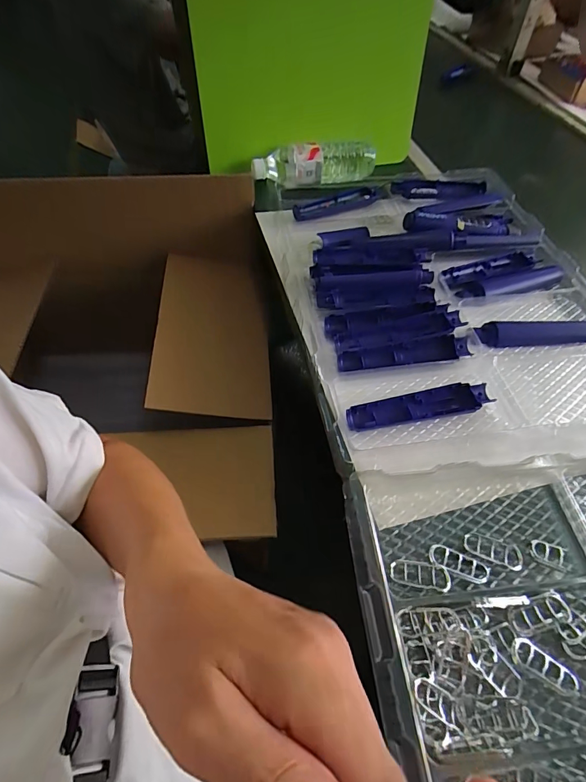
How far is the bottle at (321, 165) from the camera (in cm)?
78.9
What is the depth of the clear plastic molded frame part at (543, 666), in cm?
33.6
